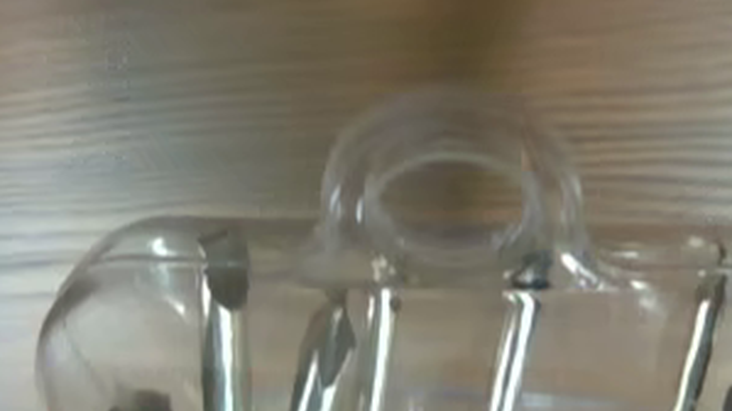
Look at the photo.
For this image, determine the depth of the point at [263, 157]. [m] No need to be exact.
0.17 m.
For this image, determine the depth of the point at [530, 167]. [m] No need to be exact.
0.15 m.
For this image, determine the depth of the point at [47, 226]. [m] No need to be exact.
0.20 m.
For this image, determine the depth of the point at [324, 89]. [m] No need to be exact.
0.15 m.
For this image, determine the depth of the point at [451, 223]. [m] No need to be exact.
0.16 m.
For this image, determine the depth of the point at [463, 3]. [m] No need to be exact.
0.13 m.
